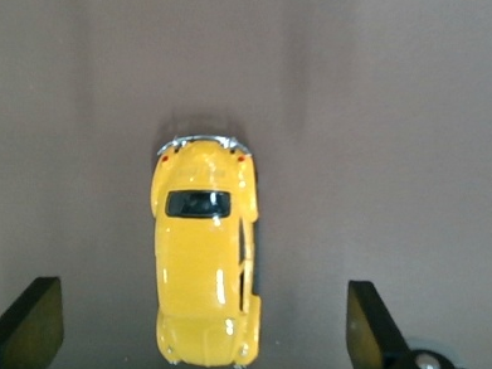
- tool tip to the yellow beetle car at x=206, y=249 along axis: 3 cm
